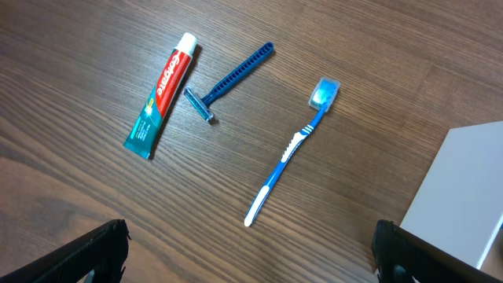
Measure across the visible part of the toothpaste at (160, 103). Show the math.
Real span ≈ 14.3 cm
Opposite edges: (135, 152), (195, 38)
Span in pixels = √((195 - 135)² + (152 - 38)²) = 129 px
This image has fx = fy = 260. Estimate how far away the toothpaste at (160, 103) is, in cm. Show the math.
Distance from the camera = focal length · real span / span in pixels = 260 · 14.3 / 129 = 28.8 cm
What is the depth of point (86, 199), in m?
0.28
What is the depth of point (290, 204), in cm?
28.3
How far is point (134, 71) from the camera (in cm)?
29.6
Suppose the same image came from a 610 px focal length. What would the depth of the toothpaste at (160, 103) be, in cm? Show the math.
Distance from the camera = focal length · real span / span in pixels = 610 · 14.3 / 129 = 67.6 cm
